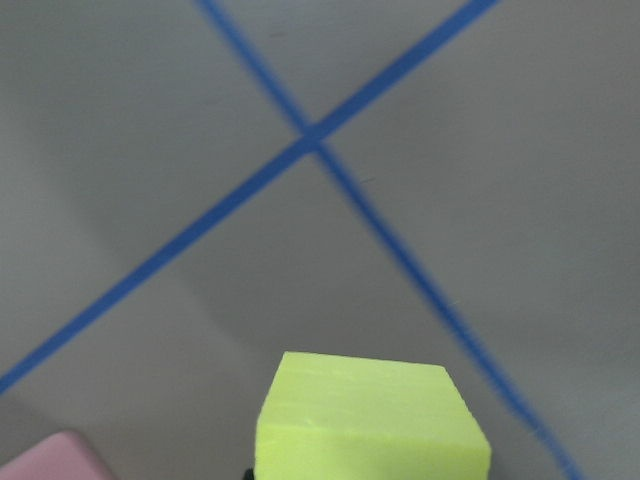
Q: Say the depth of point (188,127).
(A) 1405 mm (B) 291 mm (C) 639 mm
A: (B) 291 mm
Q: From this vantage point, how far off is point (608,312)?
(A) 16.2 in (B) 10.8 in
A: (B) 10.8 in
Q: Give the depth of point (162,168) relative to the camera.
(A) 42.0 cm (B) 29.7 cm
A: (B) 29.7 cm
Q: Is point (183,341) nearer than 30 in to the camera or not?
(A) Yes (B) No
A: (A) Yes
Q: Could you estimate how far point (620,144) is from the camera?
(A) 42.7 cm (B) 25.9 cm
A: (B) 25.9 cm
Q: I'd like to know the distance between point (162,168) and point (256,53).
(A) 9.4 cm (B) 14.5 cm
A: (A) 9.4 cm
